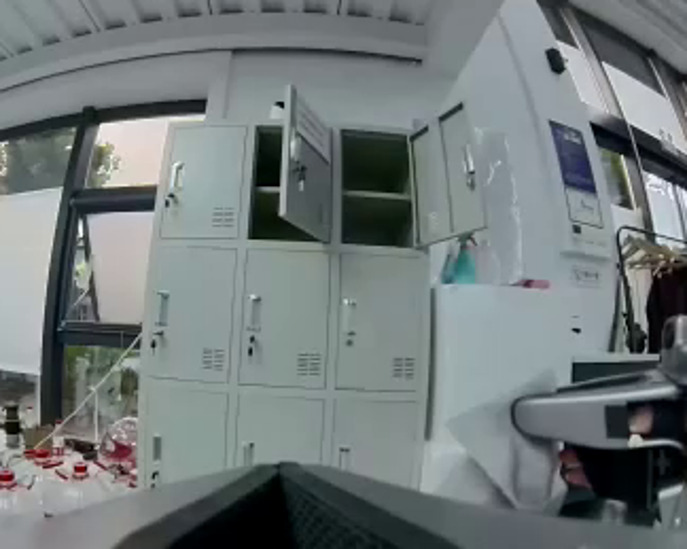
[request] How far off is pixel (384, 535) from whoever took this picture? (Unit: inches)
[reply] approximately 2.3 in
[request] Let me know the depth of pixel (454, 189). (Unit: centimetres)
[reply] approximately 96.5 cm
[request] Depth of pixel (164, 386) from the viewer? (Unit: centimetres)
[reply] approximately 82.9 cm
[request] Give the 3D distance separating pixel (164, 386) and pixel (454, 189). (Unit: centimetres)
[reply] approximately 106.9 cm
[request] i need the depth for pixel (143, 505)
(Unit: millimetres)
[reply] approximately 61 mm
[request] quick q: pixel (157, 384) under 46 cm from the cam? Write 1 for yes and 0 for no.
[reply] 0
